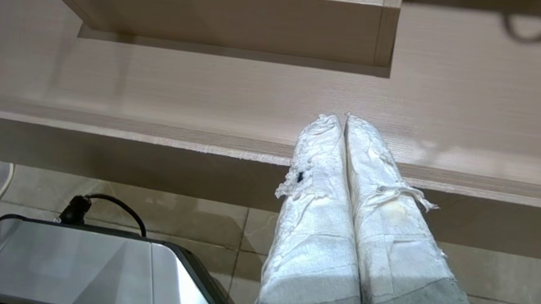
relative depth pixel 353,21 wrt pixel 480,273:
-19.7 centimetres
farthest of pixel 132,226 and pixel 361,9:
Pixel 132,226
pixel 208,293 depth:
48.3 centimetres
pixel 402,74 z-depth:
49.7 centimetres
